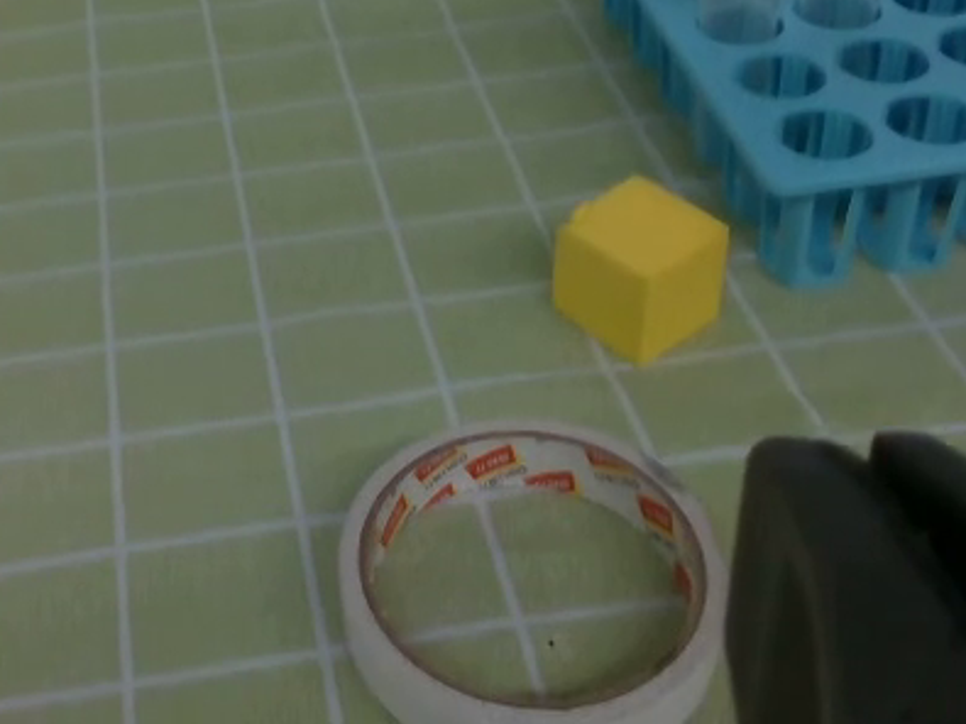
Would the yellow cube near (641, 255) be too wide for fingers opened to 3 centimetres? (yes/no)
Yes.

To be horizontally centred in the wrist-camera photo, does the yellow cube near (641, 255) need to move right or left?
Left.

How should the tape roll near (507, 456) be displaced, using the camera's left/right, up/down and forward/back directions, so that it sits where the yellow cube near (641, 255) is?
4.3 centimetres right, 5.3 centimetres up, 2.8 centimetres forward.

